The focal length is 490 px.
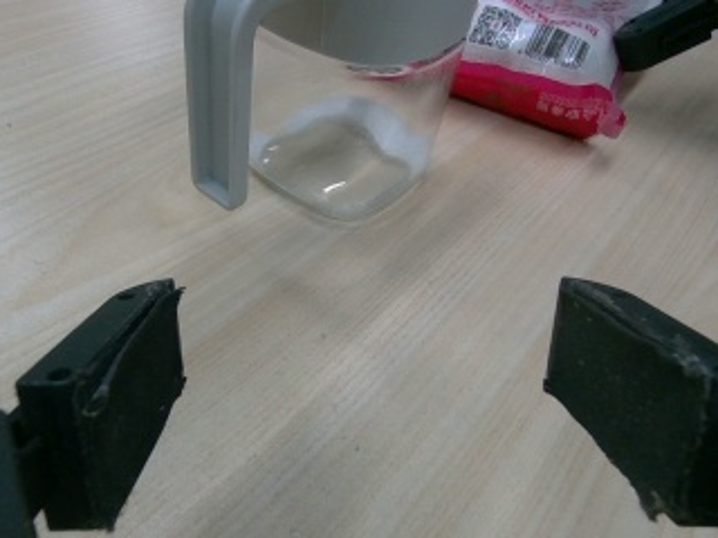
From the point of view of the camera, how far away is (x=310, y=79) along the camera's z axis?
0.163 meters

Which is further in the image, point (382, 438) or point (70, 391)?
point (382, 438)

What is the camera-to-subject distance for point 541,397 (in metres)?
0.160

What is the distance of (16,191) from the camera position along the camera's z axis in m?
0.188

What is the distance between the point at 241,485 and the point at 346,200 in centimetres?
12.3

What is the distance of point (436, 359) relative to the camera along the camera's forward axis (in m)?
0.164

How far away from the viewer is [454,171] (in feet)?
0.775

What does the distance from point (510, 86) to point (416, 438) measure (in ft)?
0.640

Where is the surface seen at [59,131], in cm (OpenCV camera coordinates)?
(-14.0, -6.4, 21.7)

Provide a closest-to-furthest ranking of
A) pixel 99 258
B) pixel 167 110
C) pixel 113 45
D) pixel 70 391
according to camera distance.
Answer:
pixel 70 391, pixel 99 258, pixel 167 110, pixel 113 45

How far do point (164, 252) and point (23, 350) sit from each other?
0.185 ft

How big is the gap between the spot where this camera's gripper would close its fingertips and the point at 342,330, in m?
0.055

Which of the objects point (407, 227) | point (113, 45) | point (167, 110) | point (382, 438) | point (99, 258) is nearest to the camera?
point (382, 438)

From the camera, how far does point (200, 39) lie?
133mm

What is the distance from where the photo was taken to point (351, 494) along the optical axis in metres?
0.131

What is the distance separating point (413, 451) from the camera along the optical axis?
14.2cm

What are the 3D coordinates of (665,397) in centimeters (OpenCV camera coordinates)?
(4.3, 1.8, 7.1)

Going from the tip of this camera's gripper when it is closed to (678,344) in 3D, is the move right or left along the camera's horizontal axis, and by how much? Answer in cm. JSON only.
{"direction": "right", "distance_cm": 4.4}

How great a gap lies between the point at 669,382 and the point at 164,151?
21.0cm

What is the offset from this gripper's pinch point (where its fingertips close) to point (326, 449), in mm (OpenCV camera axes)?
(-12, 44, 25)

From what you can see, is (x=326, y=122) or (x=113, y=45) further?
(x=113, y=45)

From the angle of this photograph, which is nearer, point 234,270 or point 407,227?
point 234,270

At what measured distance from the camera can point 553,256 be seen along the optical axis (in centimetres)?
20.6

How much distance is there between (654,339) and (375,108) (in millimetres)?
123

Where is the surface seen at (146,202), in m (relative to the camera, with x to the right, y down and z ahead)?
(-0.087, -0.027, 0.194)

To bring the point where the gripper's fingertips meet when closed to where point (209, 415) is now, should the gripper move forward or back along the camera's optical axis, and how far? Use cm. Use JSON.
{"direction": "forward", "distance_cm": 2.6}

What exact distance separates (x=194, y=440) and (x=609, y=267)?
0.565ft
